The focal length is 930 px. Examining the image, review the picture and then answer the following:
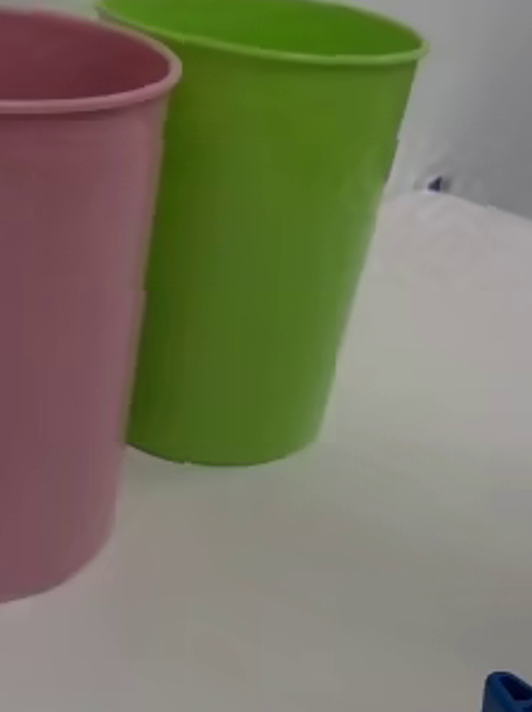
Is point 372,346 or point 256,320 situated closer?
point 256,320

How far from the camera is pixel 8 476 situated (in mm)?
368

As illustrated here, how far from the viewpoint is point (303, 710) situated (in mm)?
377

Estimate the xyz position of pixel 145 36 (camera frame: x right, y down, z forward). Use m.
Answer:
(-0.052, -0.135, 0.406)

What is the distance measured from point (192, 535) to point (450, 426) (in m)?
0.206

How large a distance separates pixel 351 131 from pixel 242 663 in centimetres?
24.3

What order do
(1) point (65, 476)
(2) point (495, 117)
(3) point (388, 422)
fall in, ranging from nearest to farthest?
(1) point (65, 476), (3) point (388, 422), (2) point (495, 117)

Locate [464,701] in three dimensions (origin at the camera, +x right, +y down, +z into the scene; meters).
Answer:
(0.085, 0.148, 0.397)

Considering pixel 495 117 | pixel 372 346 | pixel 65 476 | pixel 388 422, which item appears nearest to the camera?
pixel 65 476

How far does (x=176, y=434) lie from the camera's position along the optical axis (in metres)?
0.509

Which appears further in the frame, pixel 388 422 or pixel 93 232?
pixel 388 422

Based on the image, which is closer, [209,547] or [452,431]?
[209,547]

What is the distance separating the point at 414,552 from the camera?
48.2 centimetres

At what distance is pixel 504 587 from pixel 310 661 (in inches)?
4.64

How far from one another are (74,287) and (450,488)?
0.919ft

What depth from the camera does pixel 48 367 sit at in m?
0.352

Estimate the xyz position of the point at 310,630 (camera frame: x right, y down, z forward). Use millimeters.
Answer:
(21, 125, 420)

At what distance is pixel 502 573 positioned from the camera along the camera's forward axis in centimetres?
47.7

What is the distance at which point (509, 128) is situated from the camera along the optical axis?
43.69 inches

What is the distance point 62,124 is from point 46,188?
0.022 metres

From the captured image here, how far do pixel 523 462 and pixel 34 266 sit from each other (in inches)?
13.98

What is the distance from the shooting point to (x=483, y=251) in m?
0.871

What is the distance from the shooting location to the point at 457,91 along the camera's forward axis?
960 millimetres
